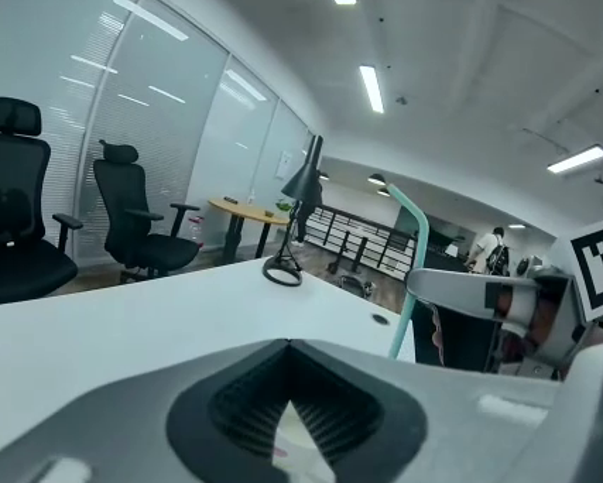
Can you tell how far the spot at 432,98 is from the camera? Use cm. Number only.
300.7
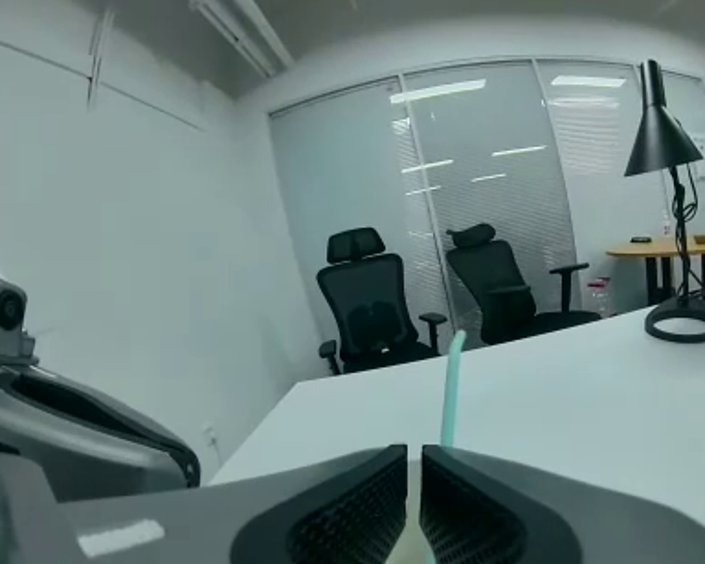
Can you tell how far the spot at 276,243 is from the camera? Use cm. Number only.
220.9
